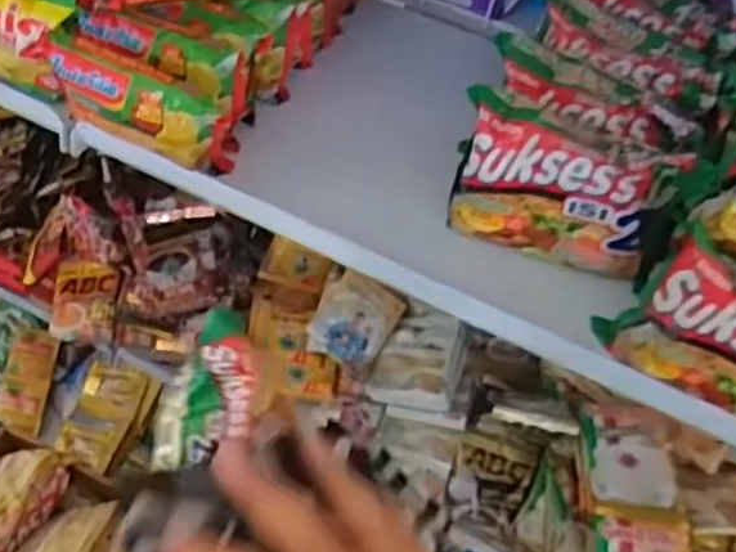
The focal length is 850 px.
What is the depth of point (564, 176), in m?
0.573
